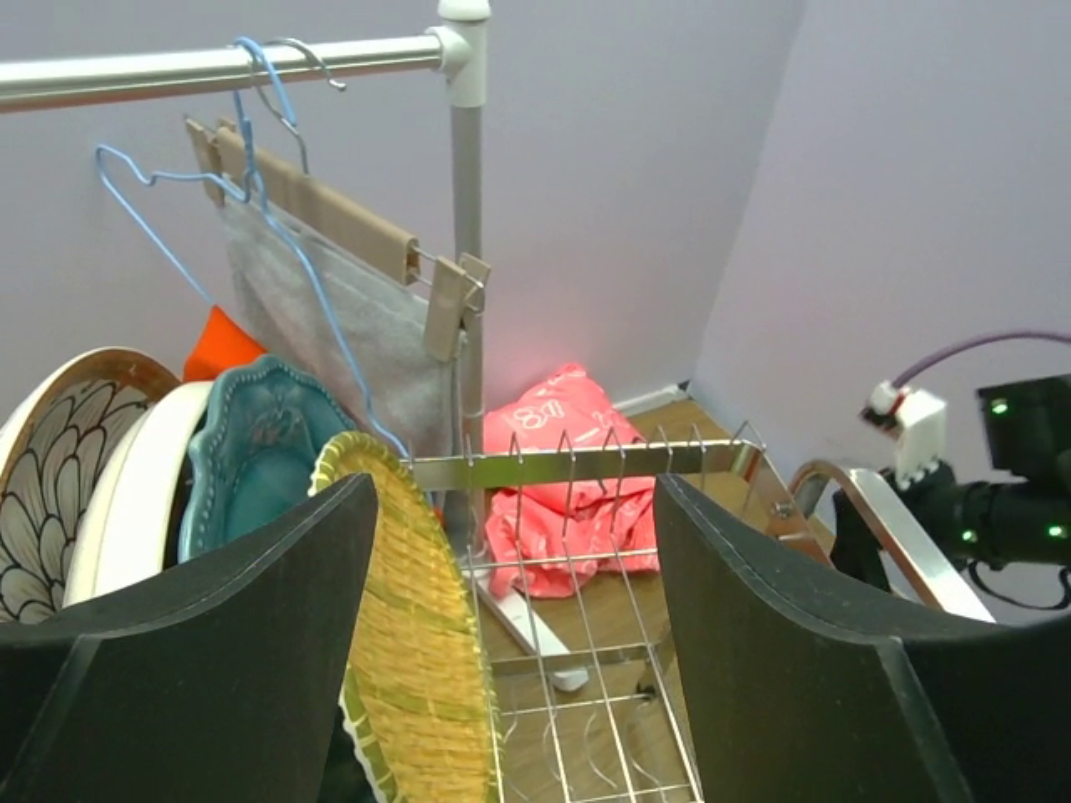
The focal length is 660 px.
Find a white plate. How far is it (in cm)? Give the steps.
Position in the image: (139, 511)
Edges: (119, 480), (173, 494)
Span in the image = √((173 - 119)² + (494 - 480)²) = 56 px
Physical span ≈ 1.5 cm
Distance = focal length × physical span / span in the image = 660 × 1.5 / 56 = 17.7 cm
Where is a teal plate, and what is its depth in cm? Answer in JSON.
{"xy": [273, 417], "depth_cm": 25.5}
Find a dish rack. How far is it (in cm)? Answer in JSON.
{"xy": [608, 740], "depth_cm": 63.7}
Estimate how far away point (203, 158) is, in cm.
44.3
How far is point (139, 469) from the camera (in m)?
0.177
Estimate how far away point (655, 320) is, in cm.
98.1
